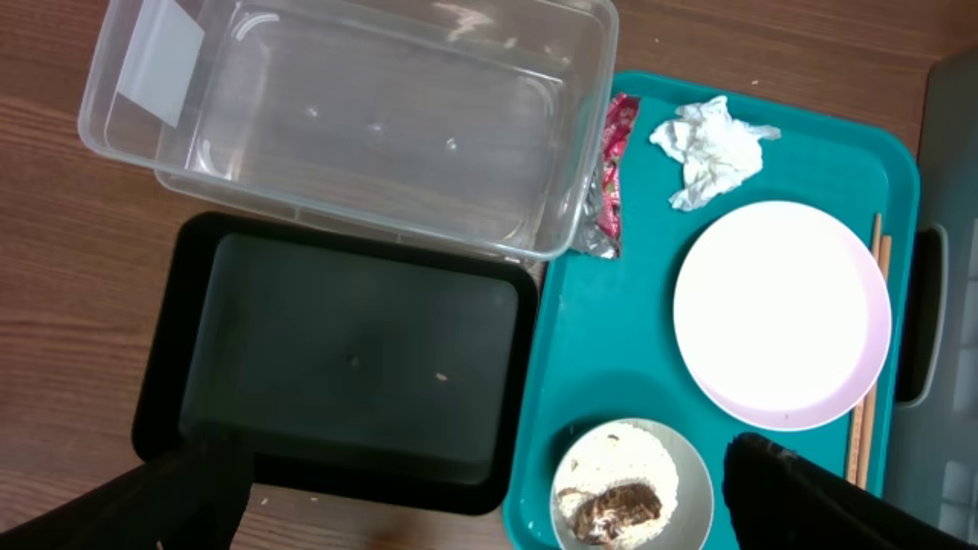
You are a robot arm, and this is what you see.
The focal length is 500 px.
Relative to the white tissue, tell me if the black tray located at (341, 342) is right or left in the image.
left
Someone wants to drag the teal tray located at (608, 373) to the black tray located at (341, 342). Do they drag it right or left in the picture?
left
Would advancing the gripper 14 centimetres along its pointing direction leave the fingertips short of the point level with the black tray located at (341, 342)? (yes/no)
yes
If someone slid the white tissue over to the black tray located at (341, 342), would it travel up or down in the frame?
down
